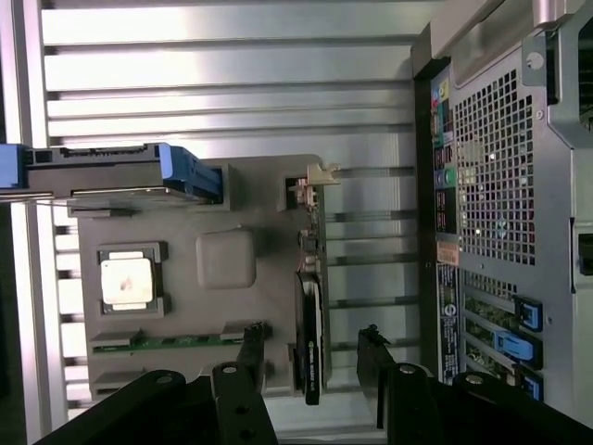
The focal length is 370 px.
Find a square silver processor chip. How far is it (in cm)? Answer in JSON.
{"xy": [126, 277], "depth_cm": 30.5}
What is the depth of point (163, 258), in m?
0.32
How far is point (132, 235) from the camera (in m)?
0.32
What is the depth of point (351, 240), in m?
0.34
